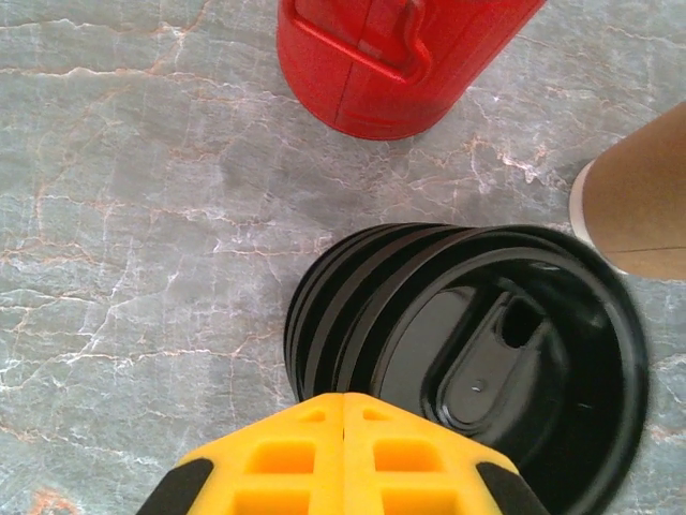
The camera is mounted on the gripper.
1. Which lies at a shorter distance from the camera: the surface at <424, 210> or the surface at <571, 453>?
surface at <571, 453>
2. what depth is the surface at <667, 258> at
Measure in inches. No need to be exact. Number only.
6
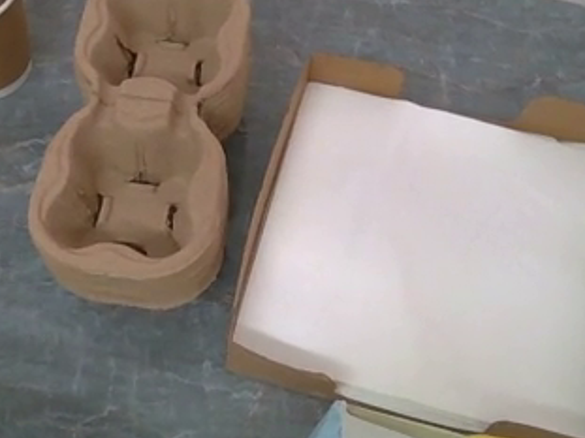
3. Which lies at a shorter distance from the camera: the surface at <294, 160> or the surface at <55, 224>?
surface at <55, 224>
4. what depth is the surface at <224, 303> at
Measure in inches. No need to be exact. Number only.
18
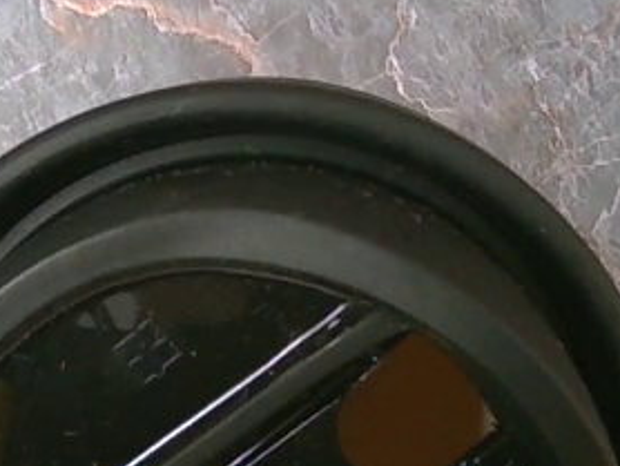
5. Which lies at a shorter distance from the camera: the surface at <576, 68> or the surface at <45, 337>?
surface at <45, 337>
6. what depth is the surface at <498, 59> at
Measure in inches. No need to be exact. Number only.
8
